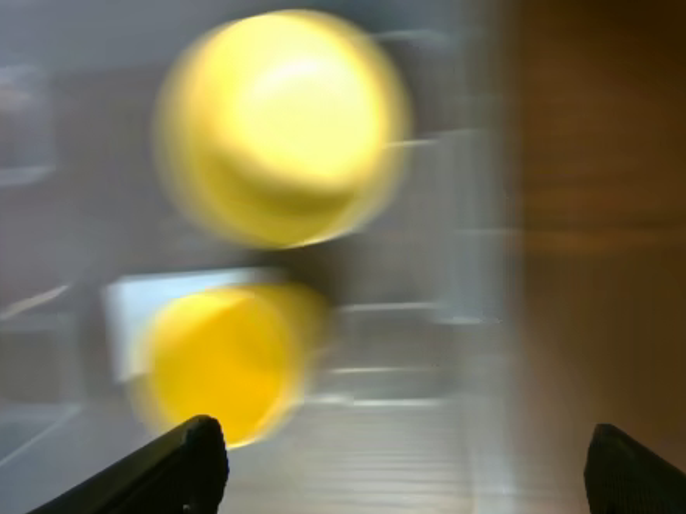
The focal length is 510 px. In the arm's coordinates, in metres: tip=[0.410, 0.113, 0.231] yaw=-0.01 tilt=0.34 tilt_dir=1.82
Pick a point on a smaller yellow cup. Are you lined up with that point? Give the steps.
Smaller yellow cup: at (225, 361)
Spot straight below the gripper: (433, 294)
Gap right in the image ≈ -0.103 m
Gap up in the image ≈ -0.024 m
Image right, in the arm's axes = (cos(yaw), sin(yaw)) = (cos(-0.01), sin(-0.01)) = (1.000, -0.010)
Image up, in the arm's axes = (-sin(yaw), cos(yaw)) = (0.010, 1.000)
Move = gap right × image right + gap up × image up = -0.103 × (1.000, -0.010) + (-0.024) × (0.010, 1.000) = (-0.103, -0.023) m
Target = tip + move = (0.410, 0.113) + (-0.103, -0.023) = (0.307, 0.090) m
Distance to move = √((-0.103)² + (-0.023)²) = 0.106 m
Lined up (within 0.02 m)? 0.106 ≥ 0.02, so no
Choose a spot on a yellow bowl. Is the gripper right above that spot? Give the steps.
Yellow bowl: at (283, 125)
Spot straight below the gripper: (433, 294)
Gap right in the image ≈ -0.091 m
Gap up in the image ≈ 0.105 m
Image right, in the arm's axes = (cos(yaw), sin(yaw)) = (cos(-0.01), sin(-0.01)) = (1.000, -0.010)
Image up, in the arm's axes = (-sin(yaw), cos(yaw)) = (0.010, 1.000)
Move = gap right × image right + gap up × image up = -0.091 × (1.000, -0.010) + 0.105 × (0.010, 1.000) = (-0.090, 0.106) m
Target = tip + move = (0.410, 0.113) + (-0.090, 0.106) = (0.320, 0.219) m
Distance to move = √((-0.090)² + 0.106²) = 0.139 m
Lined up (within 0.02 m)? 0.139 ≥ 0.02, so no
